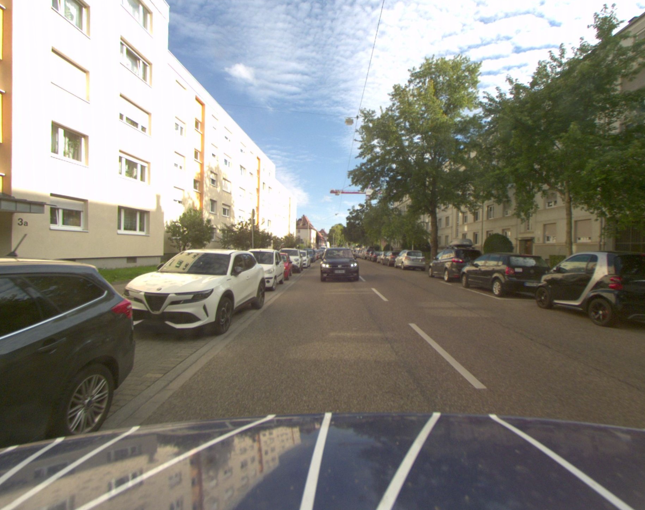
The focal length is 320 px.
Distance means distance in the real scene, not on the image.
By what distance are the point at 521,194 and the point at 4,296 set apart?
18.0 meters

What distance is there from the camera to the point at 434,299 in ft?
32.6

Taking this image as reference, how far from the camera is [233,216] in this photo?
37.3 meters

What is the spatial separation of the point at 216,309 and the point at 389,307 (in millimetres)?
4758

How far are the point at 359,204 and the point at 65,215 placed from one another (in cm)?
6975

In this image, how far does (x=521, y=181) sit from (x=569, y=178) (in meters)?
2.95

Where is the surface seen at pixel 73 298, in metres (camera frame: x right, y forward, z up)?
(-2.11, 2.77, -0.36)

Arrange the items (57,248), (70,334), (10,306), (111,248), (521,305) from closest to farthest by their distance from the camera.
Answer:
1. (10,306)
2. (70,334)
3. (521,305)
4. (57,248)
5. (111,248)

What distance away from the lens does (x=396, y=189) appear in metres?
29.8

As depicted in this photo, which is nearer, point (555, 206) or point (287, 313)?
point (287, 313)

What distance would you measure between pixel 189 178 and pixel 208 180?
3.57 m

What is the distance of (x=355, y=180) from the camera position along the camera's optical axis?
32.2 metres

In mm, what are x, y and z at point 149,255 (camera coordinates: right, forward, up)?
(-9738, 18372, -34)

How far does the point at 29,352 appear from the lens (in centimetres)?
221

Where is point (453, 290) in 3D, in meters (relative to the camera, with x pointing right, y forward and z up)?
(5.01, 12.03, -1.34)

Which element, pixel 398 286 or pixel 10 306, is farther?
pixel 398 286

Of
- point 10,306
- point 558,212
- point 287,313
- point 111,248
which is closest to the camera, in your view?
point 10,306

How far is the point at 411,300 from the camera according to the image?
9.77 meters

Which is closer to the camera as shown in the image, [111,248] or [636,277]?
[636,277]

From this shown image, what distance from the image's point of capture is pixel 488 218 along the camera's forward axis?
37766mm

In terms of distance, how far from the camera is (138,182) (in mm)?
17591

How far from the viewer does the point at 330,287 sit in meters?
13.7

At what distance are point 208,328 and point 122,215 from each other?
1412 cm
